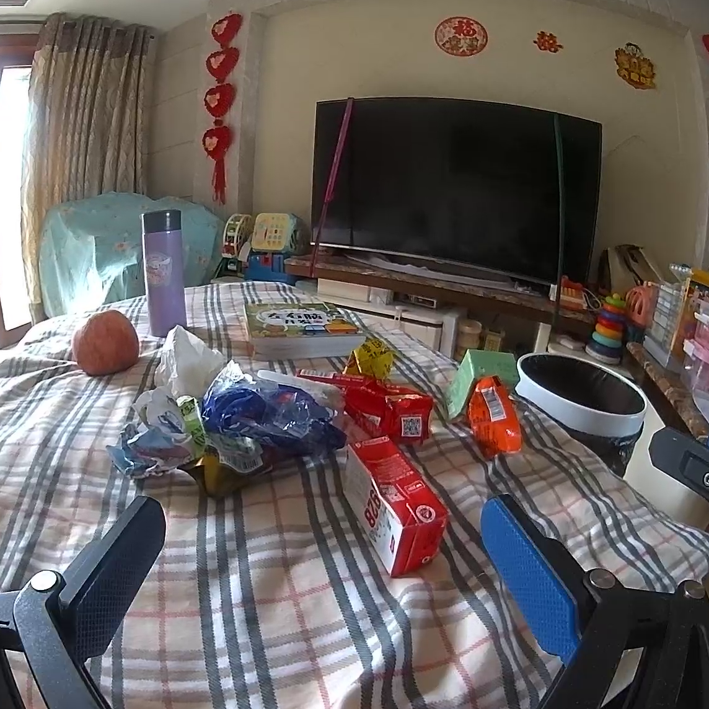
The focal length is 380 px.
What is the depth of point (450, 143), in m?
1.208
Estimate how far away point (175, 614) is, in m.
0.177
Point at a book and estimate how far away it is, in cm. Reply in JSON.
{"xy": [289, 330], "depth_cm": 52.8}
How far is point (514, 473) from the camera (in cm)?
30.1
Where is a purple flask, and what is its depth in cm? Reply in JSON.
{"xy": [162, 226], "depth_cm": 49.8}
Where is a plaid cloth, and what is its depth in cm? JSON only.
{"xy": [269, 642], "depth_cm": 16.8}
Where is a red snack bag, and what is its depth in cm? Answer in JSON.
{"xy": [493, 416], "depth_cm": 29.6}
